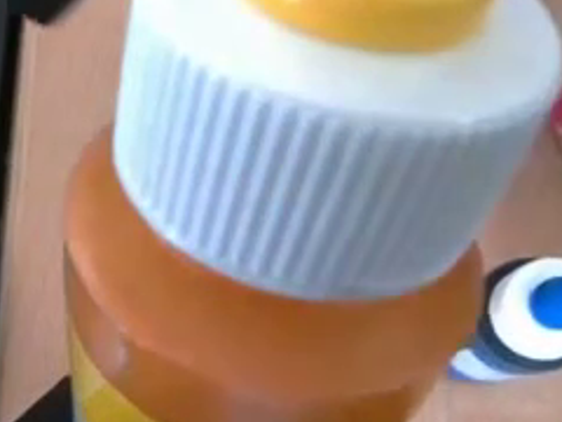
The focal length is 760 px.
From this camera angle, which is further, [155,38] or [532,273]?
[532,273]

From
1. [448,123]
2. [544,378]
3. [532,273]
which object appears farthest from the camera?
[544,378]

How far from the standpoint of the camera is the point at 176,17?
0.045m

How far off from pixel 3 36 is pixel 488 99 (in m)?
0.353

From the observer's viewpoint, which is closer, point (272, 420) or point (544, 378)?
point (272, 420)

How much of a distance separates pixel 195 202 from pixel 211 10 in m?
0.011

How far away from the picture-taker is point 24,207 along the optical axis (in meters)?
0.339

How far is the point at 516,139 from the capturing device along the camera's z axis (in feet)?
0.158

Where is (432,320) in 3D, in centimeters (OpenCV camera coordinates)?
(1.0, 0.7, 5.3)

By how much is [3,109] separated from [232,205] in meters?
0.337

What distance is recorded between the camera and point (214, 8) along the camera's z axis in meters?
0.045

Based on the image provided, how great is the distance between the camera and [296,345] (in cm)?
4.9

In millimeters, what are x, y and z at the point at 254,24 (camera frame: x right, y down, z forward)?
(-2, -10, 44)

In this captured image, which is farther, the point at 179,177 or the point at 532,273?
the point at 532,273

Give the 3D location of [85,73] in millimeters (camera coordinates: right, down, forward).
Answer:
(-92, -65, 355)

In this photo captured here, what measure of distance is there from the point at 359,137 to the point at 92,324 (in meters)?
0.023

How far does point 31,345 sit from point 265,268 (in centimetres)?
30.0

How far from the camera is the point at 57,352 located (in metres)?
0.320

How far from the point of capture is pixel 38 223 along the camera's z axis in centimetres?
33.7

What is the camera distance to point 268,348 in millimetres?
49

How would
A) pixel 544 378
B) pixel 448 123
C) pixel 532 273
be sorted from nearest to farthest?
pixel 448 123 < pixel 532 273 < pixel 544 378

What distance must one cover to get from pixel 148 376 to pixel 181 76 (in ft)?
0.066

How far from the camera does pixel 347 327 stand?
0.050 m
